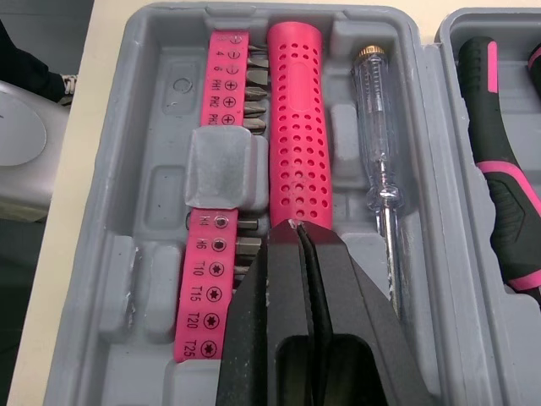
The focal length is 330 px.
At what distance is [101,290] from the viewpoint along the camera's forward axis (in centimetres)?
10.3

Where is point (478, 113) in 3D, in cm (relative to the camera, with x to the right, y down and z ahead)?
(7.7, -3.4, 12.2)

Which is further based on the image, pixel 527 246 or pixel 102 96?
pixel 102 96

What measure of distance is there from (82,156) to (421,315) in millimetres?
139

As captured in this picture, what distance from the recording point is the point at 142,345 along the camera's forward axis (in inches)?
3.96

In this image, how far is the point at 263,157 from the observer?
119mm

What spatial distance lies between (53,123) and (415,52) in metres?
0.251

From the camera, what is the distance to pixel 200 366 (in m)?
0.093

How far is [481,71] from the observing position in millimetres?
126

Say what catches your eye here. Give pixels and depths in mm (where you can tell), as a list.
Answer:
- pink perforated handle [296, 143]: 116 mm
- clear screwdriver [377, 143]
- pink bit holder [221, 85]: 128 mm

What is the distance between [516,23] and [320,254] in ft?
0.447

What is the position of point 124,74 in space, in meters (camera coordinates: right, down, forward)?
(-0.057, -0.051, 0.128)

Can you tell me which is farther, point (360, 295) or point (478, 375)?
point (478, 375)

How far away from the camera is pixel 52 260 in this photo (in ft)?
0.395

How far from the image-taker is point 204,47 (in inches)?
5.65

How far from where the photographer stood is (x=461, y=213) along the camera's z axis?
0.351 ft

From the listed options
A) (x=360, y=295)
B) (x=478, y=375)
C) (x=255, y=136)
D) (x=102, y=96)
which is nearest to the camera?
(x=360, y=295)

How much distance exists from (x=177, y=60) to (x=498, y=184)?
134 millimetres
